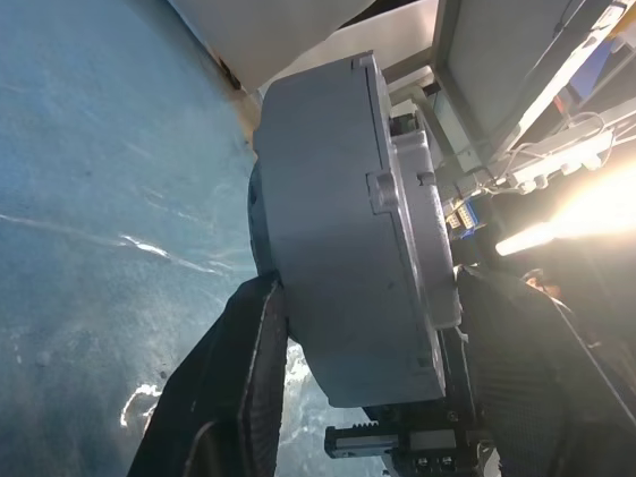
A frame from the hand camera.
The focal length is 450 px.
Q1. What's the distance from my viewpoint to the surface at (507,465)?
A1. 3.1 inches

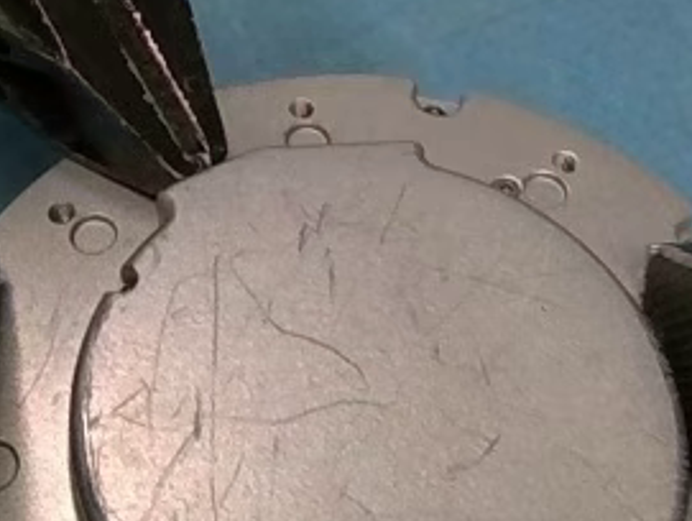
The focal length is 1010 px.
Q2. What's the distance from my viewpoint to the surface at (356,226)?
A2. 3.8 inches

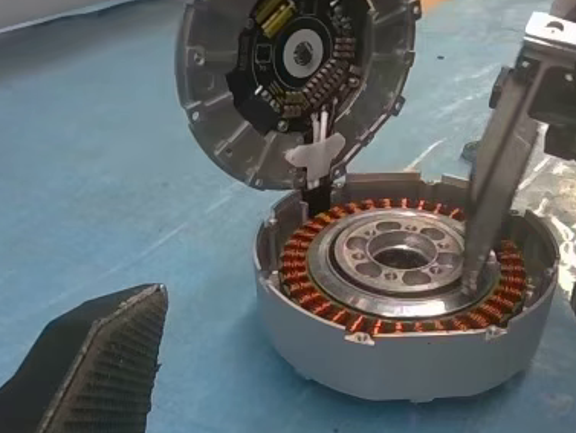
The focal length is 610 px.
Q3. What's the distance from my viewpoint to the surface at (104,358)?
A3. 3.0 inches

